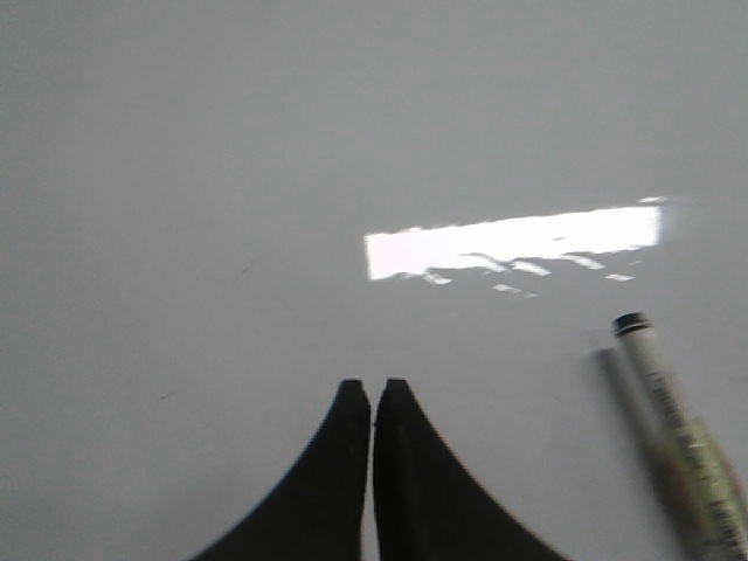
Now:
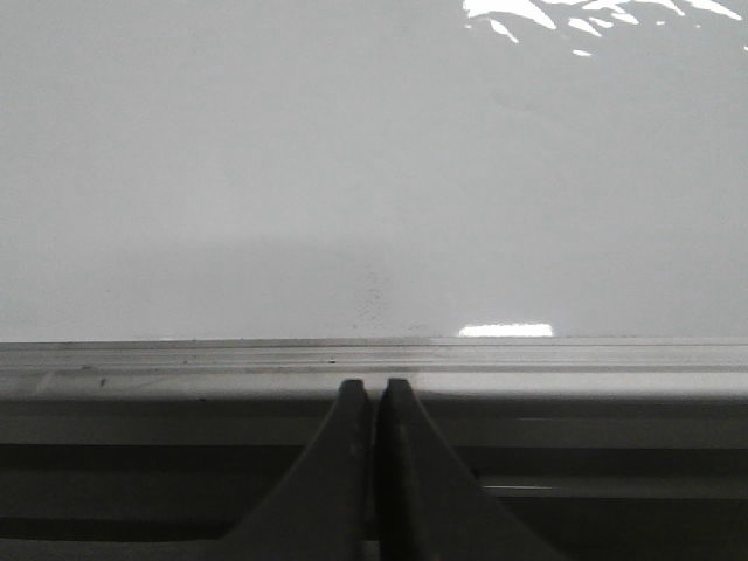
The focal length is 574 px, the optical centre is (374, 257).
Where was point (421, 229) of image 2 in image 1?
out of view
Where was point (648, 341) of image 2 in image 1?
out of view
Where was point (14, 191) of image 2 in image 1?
out of view
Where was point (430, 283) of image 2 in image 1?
out of view
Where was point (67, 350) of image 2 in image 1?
out of view
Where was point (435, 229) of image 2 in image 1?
out of view
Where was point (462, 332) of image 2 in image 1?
out of view
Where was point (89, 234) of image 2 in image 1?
out of view
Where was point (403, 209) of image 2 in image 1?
out of view
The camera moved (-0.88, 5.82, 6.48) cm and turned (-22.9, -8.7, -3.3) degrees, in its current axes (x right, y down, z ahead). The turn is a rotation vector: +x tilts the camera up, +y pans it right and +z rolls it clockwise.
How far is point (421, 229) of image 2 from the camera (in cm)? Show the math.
In image 1: out of view, so can't triangulate
Depth ≈ 19.3 cm
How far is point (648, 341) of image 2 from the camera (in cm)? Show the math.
In image 1: out of view, so can't triangulate
Depth ≈ 18.2 cm
